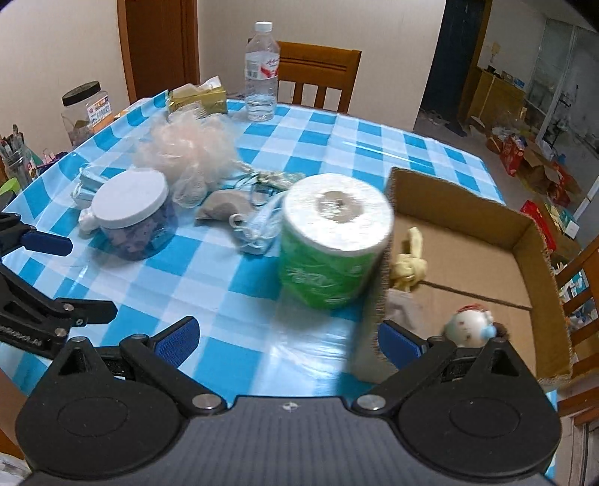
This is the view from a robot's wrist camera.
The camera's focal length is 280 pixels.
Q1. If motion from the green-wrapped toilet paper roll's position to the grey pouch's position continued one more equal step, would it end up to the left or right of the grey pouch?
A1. Left.

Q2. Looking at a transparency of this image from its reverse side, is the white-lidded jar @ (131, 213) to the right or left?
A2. Right.

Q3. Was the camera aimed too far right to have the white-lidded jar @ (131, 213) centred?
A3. Yes.

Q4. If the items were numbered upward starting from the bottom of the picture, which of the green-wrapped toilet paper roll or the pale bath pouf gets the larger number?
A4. The pale bath pouf.

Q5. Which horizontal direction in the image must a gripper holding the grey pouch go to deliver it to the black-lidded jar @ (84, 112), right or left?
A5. Left.

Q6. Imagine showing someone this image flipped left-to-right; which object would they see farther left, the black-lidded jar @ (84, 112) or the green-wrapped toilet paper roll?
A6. The green-wrapped toilet paper roll.

